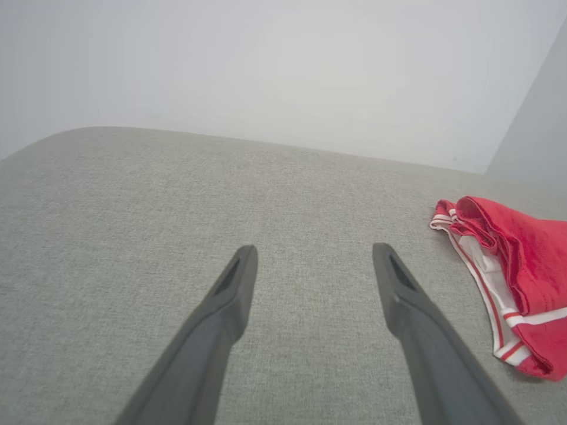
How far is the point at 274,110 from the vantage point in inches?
25.97

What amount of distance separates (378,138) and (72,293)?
644 mm

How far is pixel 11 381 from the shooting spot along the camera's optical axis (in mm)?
183

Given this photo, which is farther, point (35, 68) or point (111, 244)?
point (35, 68)

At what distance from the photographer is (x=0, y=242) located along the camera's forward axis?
0.266 meters

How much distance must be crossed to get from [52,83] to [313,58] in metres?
0.564

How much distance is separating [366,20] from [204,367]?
66.4 centimetres

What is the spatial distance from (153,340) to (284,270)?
0.105m

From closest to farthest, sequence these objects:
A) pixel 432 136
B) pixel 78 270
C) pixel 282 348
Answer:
1. pixel 282 348
2. pixel 78 270
3. pixel 432 136

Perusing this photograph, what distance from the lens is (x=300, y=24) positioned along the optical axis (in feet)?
1.836

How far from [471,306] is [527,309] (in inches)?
1.61

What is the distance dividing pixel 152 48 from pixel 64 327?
0.583 metres

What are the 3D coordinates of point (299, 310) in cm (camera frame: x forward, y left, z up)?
(22.3, -1.2, -7.5)

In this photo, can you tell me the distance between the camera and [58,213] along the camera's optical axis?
0.299 metres

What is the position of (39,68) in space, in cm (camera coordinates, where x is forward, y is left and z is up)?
(63.3, 51.3, 30.4)

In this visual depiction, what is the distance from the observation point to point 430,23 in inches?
21.05

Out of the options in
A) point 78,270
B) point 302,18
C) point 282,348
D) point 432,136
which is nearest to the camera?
point 282,348

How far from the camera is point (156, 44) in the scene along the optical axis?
59.8 cm

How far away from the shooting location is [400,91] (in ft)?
2.019

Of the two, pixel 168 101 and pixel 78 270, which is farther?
pixel 168 101

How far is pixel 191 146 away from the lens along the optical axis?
1.470ft

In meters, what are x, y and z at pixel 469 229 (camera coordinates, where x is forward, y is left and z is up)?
(0.251, -0.173, -0.016)
